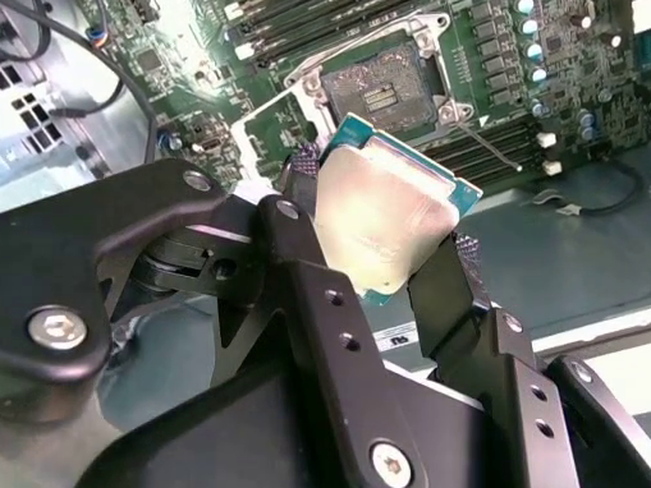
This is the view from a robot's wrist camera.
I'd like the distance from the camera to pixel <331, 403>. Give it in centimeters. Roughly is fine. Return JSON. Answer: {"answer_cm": 7}
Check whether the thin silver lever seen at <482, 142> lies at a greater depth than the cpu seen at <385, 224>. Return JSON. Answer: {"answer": true}
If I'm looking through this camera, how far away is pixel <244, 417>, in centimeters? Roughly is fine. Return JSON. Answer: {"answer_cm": 7}
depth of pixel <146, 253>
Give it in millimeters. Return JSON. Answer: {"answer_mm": 99}
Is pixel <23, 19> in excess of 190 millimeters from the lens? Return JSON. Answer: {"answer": true}
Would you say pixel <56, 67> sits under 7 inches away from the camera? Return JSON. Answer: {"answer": false}
